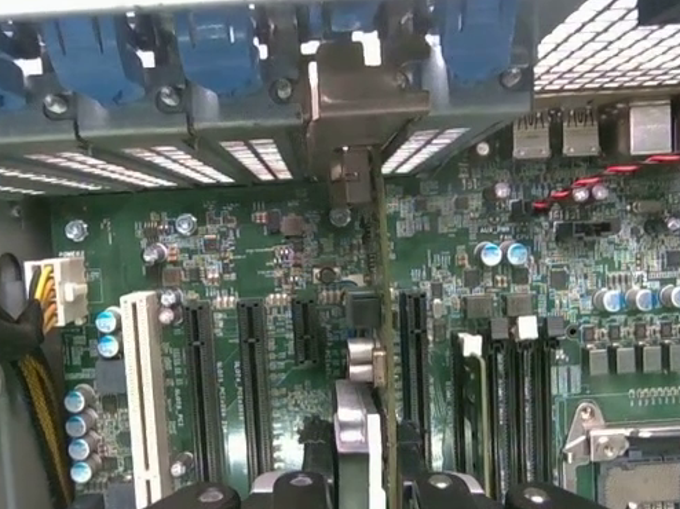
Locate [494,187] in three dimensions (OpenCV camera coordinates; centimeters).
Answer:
(5.6, -2.4, 19.7)

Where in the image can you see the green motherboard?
(662, 297)

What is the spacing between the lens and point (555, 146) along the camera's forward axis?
0.196 meters

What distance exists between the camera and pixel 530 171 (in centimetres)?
20.7

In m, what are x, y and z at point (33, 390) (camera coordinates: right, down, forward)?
(-0.109, 0.048, 0.189)

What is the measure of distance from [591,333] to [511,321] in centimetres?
3.9

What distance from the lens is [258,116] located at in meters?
0.098

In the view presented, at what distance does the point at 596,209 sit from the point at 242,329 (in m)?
0.143

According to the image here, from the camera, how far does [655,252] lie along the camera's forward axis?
211mm

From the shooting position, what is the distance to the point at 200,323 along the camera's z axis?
0.662 ft

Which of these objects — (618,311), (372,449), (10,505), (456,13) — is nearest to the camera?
(456,13)

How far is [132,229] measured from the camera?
20.4cm

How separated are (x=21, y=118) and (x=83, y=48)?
24mm

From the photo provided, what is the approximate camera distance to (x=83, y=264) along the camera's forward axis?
0.202 m

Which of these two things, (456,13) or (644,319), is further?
(644,319)

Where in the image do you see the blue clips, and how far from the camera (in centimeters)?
(223, 48), 8.4 centimeters

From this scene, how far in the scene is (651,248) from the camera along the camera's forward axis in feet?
0.692

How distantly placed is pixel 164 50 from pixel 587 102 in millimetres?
144

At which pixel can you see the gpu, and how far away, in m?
[358, 476], 0.138 m

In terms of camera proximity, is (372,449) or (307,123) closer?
(307,123)
